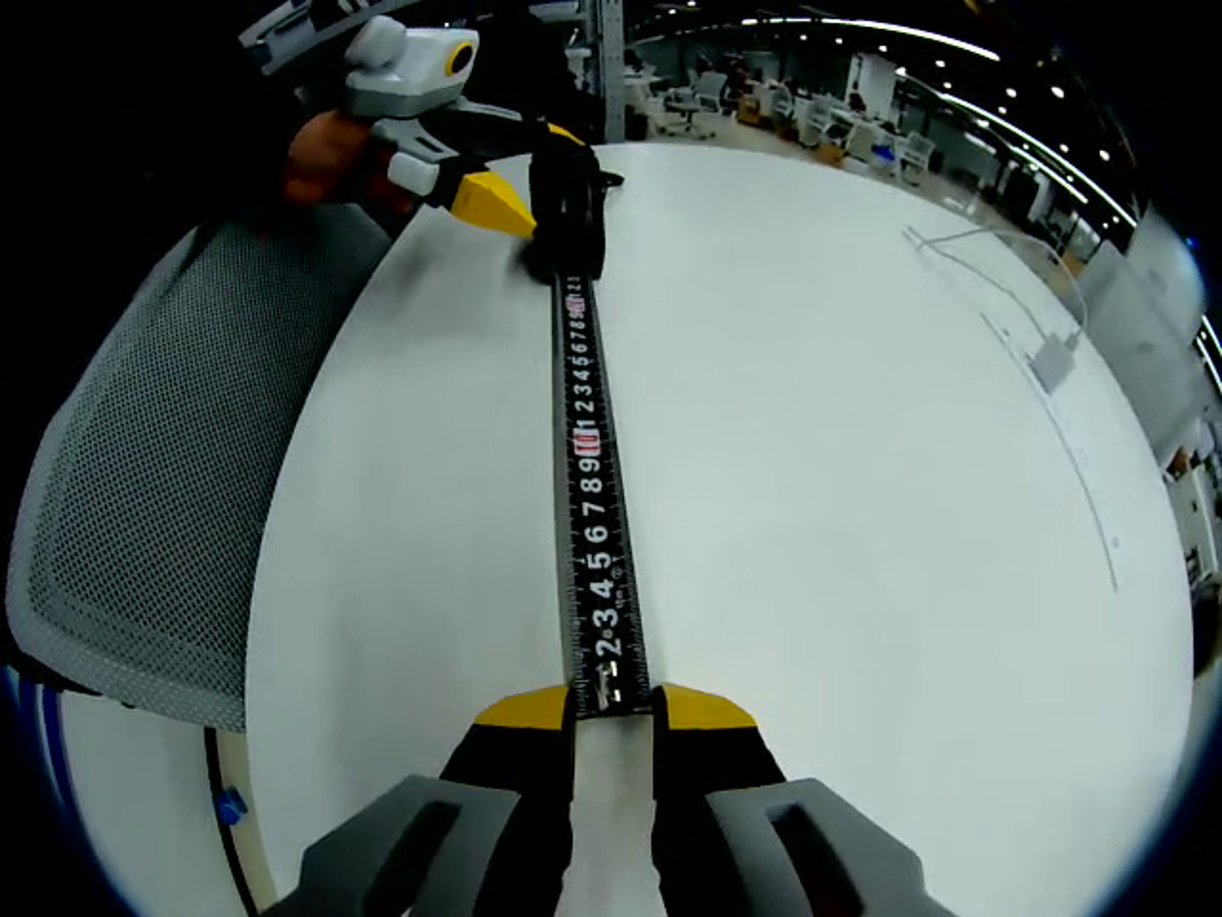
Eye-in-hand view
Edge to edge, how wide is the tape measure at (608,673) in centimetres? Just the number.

2.0

